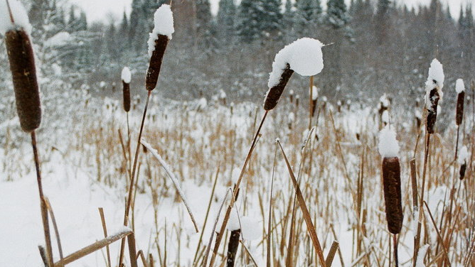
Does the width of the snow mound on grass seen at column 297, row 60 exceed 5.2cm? yep
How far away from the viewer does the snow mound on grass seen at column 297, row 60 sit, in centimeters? Estimated at 93.9cm.
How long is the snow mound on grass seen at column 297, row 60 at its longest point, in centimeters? Roughly 12.7cm at its longest.
